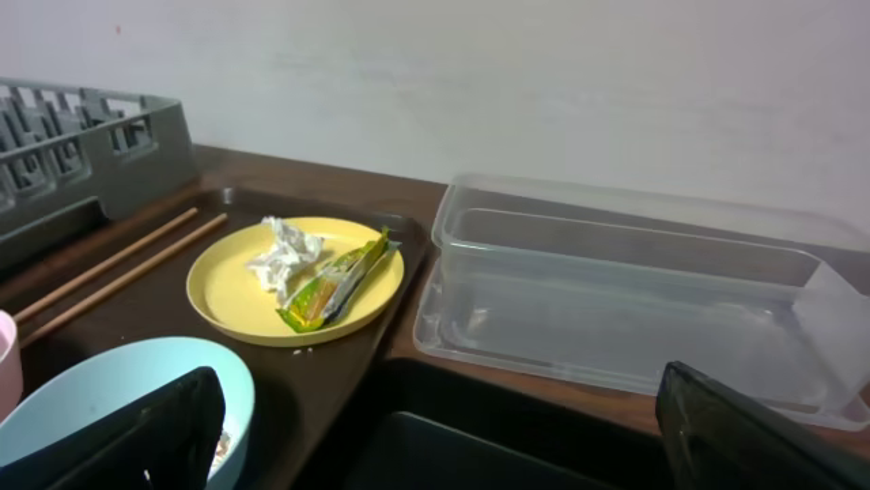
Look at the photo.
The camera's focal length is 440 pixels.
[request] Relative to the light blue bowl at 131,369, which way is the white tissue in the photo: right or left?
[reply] Right
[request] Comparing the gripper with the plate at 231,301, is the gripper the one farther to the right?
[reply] Yes
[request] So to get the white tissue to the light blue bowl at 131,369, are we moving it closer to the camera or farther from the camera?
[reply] Closer
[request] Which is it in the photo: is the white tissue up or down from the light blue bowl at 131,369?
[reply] Up
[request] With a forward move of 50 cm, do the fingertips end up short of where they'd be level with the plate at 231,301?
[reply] No
